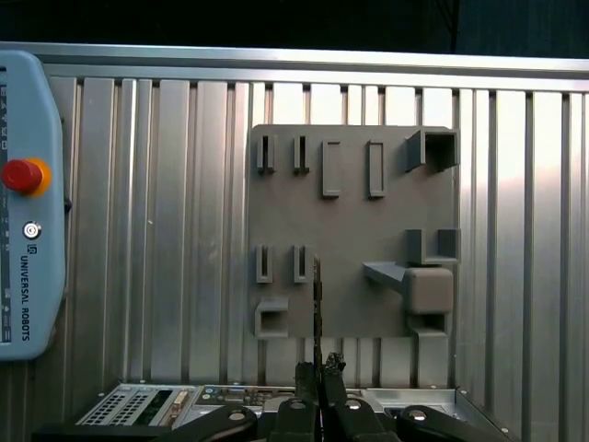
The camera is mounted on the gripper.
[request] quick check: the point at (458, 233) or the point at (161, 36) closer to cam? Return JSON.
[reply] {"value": "point at (458, 233)"}
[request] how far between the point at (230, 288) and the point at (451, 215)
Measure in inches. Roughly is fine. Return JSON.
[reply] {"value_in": 9}
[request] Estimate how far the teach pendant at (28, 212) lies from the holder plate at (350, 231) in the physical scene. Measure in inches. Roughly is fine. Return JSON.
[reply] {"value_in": 12}
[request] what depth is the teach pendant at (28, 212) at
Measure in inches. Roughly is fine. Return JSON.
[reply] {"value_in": 13}
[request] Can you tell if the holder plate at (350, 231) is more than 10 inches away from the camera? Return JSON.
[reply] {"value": true}
